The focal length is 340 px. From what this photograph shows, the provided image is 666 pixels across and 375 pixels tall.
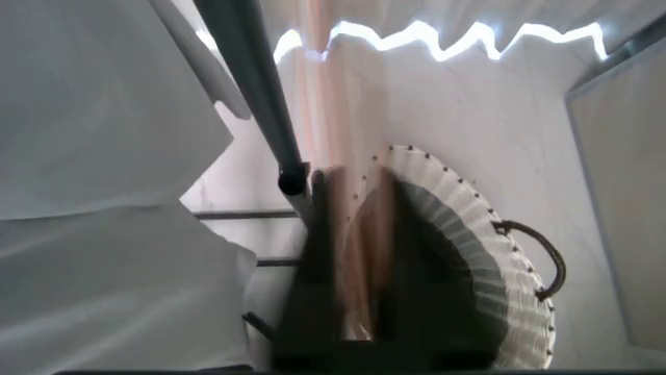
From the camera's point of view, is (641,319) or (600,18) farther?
(600,18)

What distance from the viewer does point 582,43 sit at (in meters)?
1.15

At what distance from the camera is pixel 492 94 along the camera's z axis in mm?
1110

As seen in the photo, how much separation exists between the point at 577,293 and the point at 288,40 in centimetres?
119.7

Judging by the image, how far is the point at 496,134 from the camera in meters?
1.08

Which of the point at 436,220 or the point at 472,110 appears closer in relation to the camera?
the point at 436,220

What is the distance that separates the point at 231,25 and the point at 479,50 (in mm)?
1219

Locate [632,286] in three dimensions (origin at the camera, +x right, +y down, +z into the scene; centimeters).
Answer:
(84.9, 27.6, 93.3)

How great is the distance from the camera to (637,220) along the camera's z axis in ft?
2.98

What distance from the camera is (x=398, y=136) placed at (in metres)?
1.08

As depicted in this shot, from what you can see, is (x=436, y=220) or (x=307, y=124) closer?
(x=436, y=220)

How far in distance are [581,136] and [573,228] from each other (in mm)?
297

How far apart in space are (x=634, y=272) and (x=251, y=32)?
1.22 metres

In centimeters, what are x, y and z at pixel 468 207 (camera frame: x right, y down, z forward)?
(26.7, 3.7, 64.8)

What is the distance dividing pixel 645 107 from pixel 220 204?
122.8 centimetres

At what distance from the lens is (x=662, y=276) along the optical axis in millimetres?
861

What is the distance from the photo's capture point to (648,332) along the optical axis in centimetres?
89.9

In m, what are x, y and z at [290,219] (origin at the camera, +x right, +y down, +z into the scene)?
(-0.121, 0.093, 1.028)

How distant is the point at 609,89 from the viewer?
0.99 m

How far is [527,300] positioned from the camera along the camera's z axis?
61.0 cm

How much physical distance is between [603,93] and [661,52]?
0.550 feet
